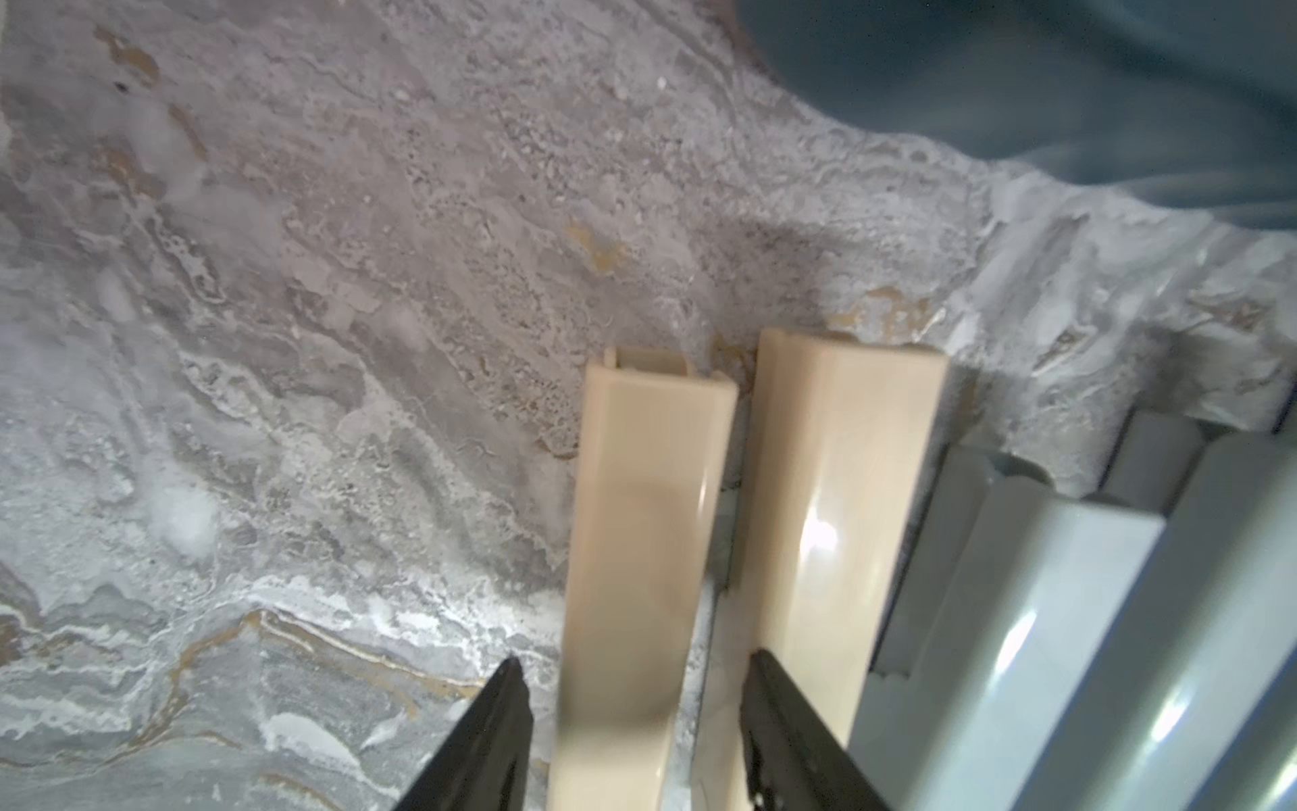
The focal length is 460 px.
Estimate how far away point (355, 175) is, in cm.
9.8
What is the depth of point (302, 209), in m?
0.098
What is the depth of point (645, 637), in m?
0.089
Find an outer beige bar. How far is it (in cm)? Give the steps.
Pixel: (642, 534)
Edge pixels: (566, 577), (701, 589)
Span in the image = sqrt((701 - 566)^2 + (589 - 577)^2) = 136 px
Real span: about 2.6 cm
Depth = focal length * real span / span in the image = 460 * 2.6 / 136 = 8.8 cm
